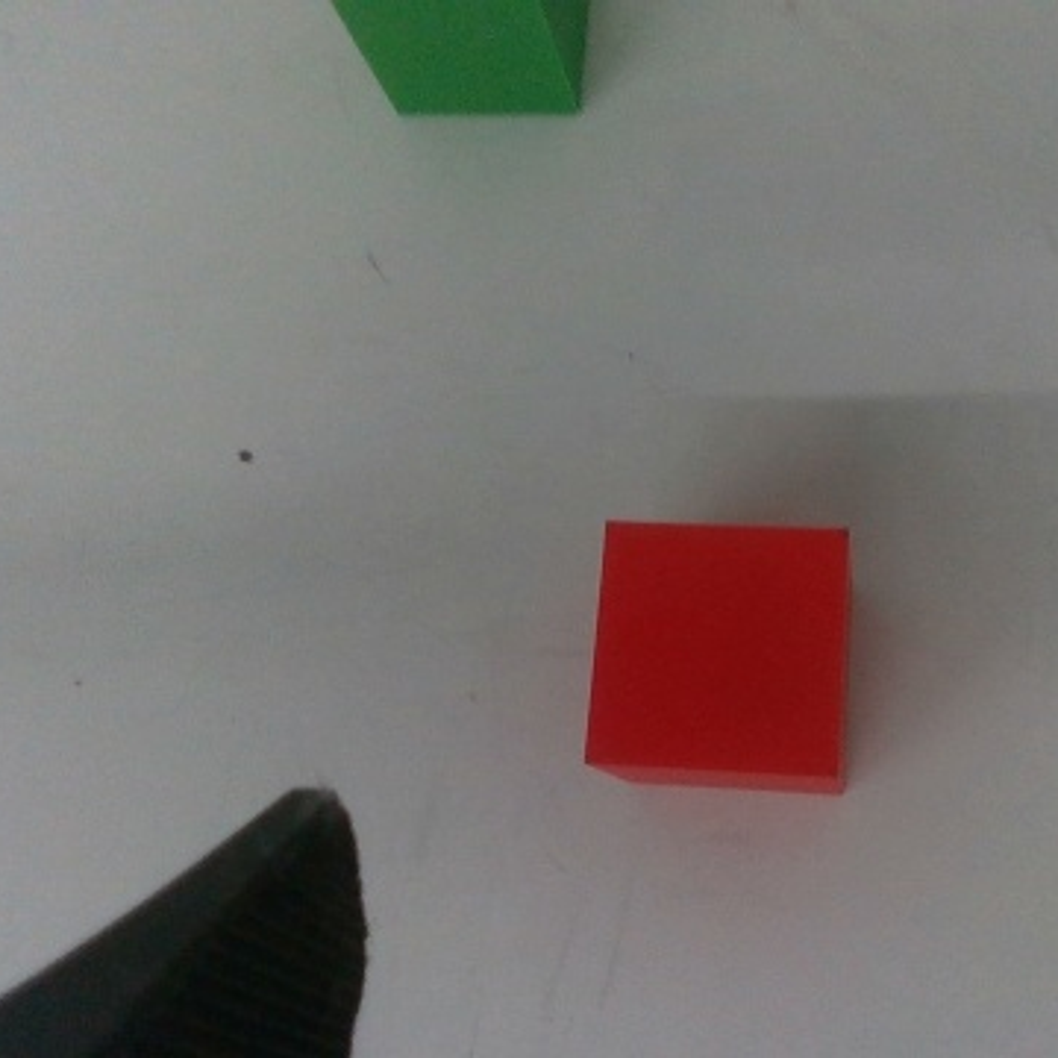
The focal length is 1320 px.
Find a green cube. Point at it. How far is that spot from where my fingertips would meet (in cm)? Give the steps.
Where the fingertips would meet: pixel (753, 894), depth ≈ 11.9 cm
Green cube: pixel (471, 57), depth ≈ 33.0 cm
Ahead = object depth - fingertip depth = 33.0 - 11.9 = 21.1 cm
Right of the fingertips ≈ -5.7 cm
Down from the fingertips ≈ -15.0 cm
Straight-line distance = sqrt(ahead^2 + right^2 + down^2) = sqrt(21.1^2 + (-5.7)^2 + (-15.0)^2) = 26.5 cm
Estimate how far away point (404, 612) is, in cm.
31.8
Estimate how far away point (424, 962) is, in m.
0.295
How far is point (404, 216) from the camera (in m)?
0.351
